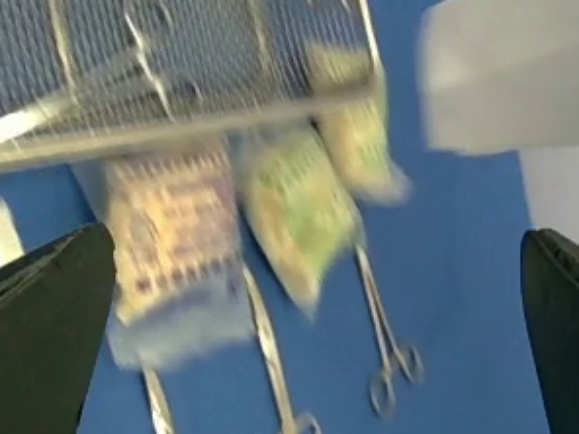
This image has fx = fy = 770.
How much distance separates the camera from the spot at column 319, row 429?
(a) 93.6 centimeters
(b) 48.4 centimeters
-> b
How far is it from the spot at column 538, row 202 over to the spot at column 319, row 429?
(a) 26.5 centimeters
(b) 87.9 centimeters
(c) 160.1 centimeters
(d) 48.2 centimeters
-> d
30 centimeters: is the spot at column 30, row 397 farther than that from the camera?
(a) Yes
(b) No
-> b
